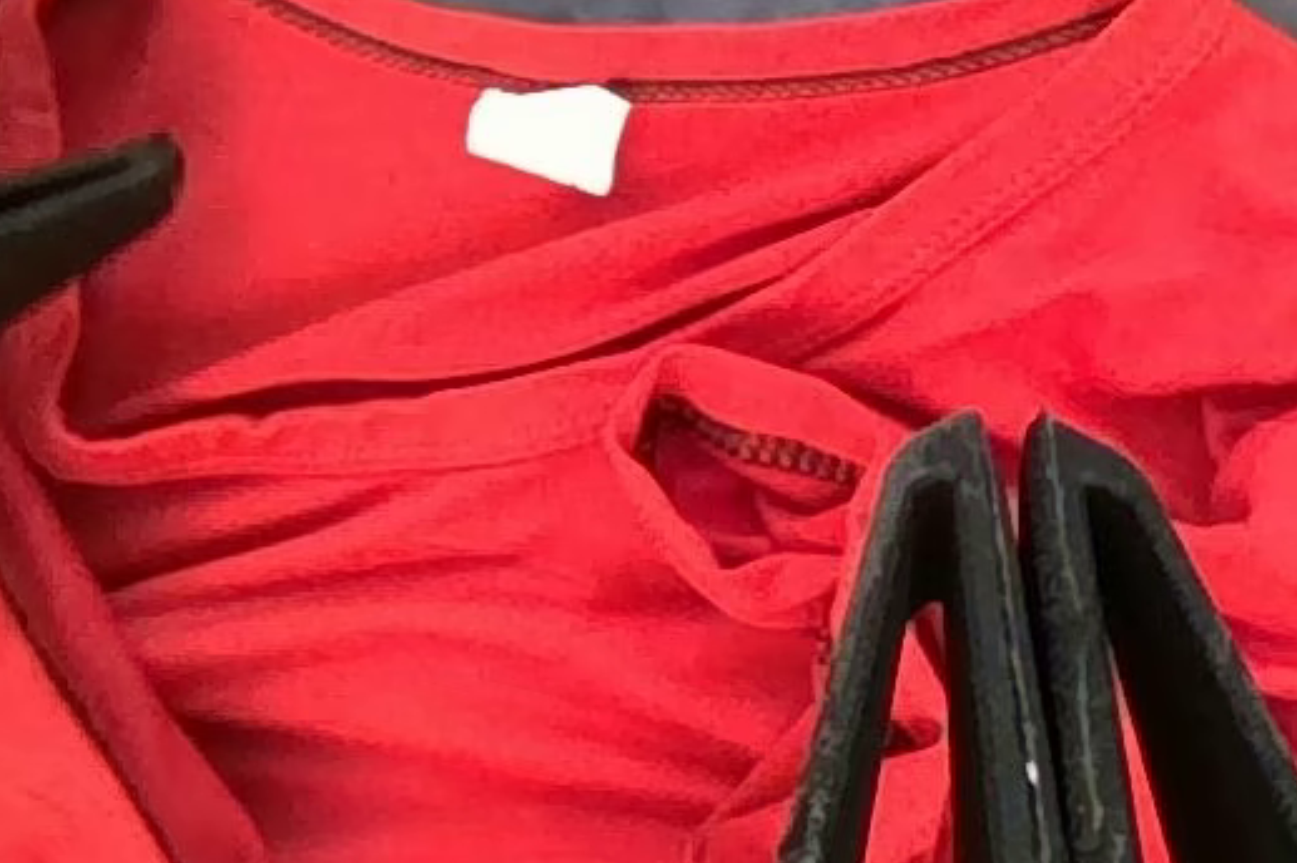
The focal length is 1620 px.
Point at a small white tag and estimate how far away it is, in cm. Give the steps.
Pixel: (540, 129)
Edge pixels: (476, 100), (617, 147)
Size in the image = sqrt((617 - 476)^2 + (147 - 100)^2) = 149 px
Physical size ≈ 2.5 cm
Depth = focal length * physical size / size in the image = 1620 * 2.5 / 149 = 27.2 cm
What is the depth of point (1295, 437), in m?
0.23
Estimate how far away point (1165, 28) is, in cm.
24.9
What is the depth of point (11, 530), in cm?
27.3
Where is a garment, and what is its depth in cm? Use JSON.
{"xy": [161, 856], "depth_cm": 27.2}
